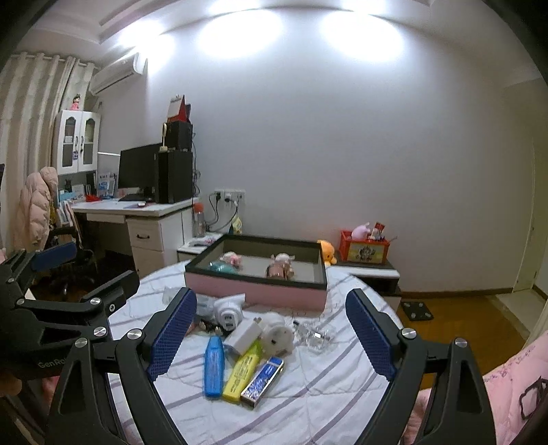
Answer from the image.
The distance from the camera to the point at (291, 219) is 5.1 feet.
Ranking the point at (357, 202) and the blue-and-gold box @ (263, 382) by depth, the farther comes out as the point at (357, 202).
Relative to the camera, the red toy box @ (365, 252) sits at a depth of 4.3 feet.
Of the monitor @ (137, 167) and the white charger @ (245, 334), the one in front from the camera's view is the white charger.
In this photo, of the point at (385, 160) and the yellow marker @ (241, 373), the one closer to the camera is the yellow marker @ (241, 373).
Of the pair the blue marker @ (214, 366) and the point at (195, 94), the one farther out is the point at (195, 94).
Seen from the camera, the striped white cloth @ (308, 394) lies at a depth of 0.6 feet.
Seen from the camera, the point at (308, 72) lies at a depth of 4.0 feet.
